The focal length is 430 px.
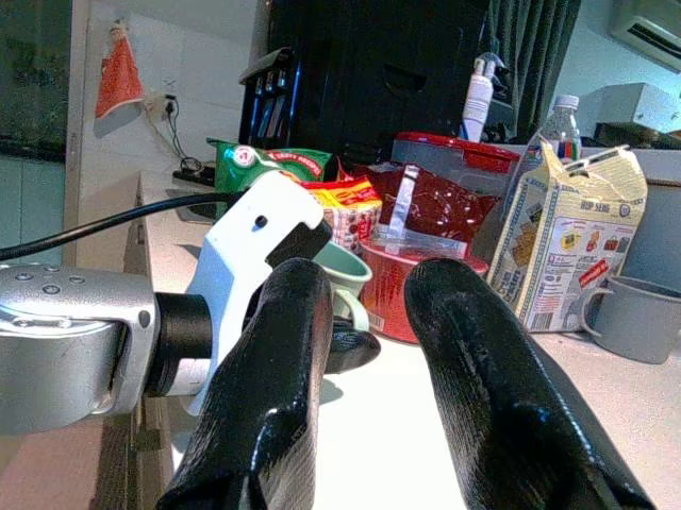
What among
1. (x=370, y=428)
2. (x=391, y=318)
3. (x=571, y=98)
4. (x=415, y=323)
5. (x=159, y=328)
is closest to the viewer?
(x=415, y=323)

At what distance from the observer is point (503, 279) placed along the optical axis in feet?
1.753

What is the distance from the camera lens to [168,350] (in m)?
0.184

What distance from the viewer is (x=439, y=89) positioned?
2.178 feet

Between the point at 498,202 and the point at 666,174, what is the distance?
19.4 centimetres

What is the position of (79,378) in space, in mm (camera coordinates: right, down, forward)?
(-97, 49, 160)

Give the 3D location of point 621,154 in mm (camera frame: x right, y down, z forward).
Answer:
(356, -118, 541)

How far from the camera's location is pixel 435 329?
0.082 m

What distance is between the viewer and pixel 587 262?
1.672 feet

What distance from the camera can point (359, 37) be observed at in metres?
0.582

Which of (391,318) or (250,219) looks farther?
(391,318)

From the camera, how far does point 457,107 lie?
27.15 inches

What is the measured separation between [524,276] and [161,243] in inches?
20.56

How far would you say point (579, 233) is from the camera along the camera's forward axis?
490 millimetres

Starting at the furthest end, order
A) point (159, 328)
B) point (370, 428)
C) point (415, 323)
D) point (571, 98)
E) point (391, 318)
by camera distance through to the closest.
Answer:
point (571, 98) > point (391, 318) > point (370, 428) > point (159, 328) > point (415, 323)

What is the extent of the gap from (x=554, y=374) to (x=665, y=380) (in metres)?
0.496

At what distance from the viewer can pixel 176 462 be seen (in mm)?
213

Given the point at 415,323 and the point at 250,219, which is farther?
the point at 250,219

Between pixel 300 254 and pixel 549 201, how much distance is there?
0.389m

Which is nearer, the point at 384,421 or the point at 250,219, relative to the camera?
the point at 250,219

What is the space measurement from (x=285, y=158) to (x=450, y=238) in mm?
223

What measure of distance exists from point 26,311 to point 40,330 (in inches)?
0.41

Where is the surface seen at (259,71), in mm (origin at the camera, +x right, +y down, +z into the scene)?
(-123, -266, 649)
